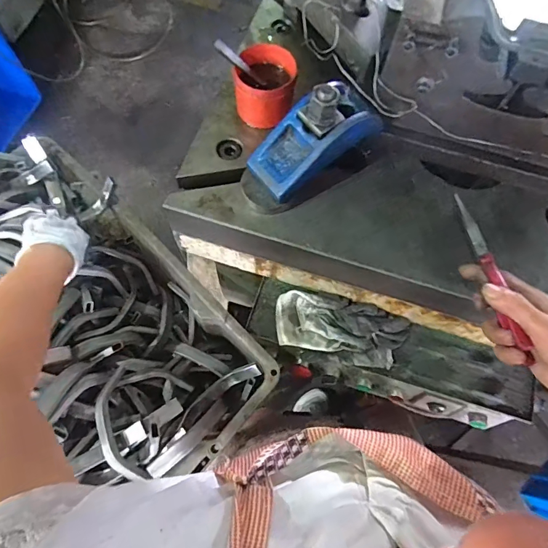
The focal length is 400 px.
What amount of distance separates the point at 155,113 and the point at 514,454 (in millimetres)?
1776

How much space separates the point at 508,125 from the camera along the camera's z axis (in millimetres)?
467

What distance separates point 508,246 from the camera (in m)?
0.509

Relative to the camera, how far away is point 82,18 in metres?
1.755

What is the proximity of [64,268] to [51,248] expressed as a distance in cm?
2.7

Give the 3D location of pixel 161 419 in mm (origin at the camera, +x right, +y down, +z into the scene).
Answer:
(-146, 188, 520)

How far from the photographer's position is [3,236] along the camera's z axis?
0.572 meters

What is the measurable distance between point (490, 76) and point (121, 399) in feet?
1.943

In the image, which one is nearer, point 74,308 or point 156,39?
point 74,308

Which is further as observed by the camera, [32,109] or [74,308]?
[32,109]

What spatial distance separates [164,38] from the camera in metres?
1.758

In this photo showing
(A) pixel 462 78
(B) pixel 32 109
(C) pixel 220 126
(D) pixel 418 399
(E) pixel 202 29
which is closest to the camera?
(A) pixel 462 78

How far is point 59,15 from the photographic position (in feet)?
5.654

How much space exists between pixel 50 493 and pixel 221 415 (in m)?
0.401

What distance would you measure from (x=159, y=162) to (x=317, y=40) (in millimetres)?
1040

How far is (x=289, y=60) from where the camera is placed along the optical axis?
0.505 m

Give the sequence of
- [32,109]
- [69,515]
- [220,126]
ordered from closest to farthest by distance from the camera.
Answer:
[69,515], [220,126], [32,109]

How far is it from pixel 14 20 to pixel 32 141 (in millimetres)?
1479

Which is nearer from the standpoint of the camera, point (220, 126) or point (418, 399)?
point (220, 126)

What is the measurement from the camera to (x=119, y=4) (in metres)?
1.822

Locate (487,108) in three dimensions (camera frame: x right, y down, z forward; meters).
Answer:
(0.243, -0.188, 0.457)

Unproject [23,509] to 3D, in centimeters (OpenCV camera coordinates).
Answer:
(-11.4, 10.7, 18.3)

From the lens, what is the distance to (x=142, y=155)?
4.902 ft
